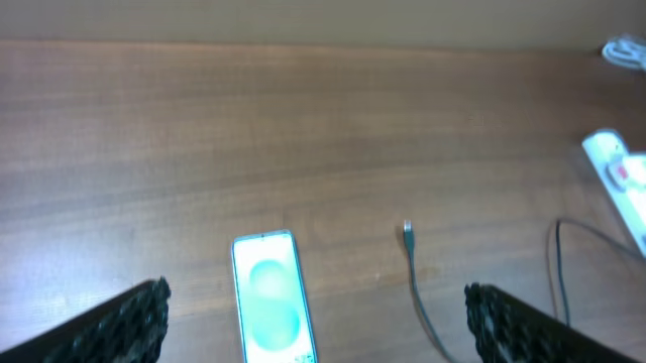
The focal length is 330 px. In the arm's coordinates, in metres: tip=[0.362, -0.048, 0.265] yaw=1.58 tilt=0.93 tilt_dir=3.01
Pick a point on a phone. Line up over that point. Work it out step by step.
Phone: at (277, 336)
Spot straight below the gripper: (273, 329)
Offset right in the image ≈ 0.005 m
Offset up in the image ≈ -0.007 m
Image right, in the arm's axes = (cos(yaw), sin(yaw)) = (cos(1.58), sin(1.58)) = (-0.009, 1.000)
Image up, in the arm's axes = (-sin(yaw), cos(yaw)) = (-1.000, -0.009)
Move = offset right × image right + offset up × image up = 0.005 × (-0.009, 1.000) + (-0.007) × (-1.000, -0.009) = (0.007, 0.005) m
New position = tip + move = (0.362, -0.048) + (0.007, 0.005) = (0.369, -0.043) m
Length of the move = √(0.007² + 0.005²) = 0.009 m
Lined up already (within 0.02 m)? 0.009 < 0.02, so yes
